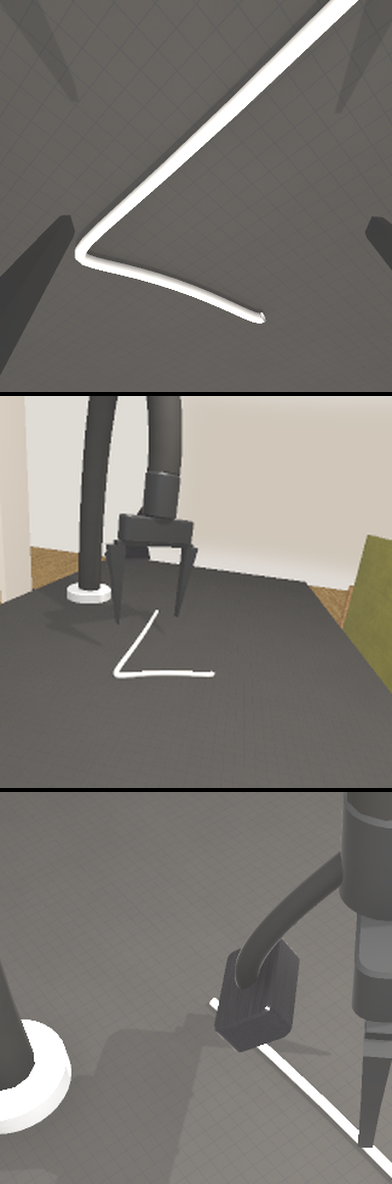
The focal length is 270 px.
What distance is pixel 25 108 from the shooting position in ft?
0.386

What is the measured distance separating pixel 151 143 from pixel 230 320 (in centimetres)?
14.3

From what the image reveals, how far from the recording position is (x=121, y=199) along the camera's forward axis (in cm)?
14.2

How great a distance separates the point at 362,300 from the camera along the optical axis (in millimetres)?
182

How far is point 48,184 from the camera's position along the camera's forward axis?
0.138 meters

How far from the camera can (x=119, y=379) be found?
255 mm

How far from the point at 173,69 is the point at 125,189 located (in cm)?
6.2

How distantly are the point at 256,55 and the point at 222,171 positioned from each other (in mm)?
51

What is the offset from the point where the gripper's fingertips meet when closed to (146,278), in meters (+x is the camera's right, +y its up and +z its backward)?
(-0.038, -0.040, -0.074)

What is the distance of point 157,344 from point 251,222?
5.50 inches

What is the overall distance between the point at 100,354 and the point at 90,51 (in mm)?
230

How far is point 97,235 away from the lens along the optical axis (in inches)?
5.82

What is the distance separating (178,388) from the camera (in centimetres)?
26.1

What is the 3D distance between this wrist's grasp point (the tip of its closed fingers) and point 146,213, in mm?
65

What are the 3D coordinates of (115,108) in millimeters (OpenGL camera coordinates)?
(-34, 37, -117)

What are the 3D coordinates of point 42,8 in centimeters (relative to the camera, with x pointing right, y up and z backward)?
(-5.5, 6.7, -9.8)

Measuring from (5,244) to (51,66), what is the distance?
11.1 cm

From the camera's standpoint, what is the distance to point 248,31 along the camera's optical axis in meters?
0.100

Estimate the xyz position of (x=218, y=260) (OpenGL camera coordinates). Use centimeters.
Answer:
(1.4, -3.9, -16.5)

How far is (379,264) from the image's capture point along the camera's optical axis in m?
0.163
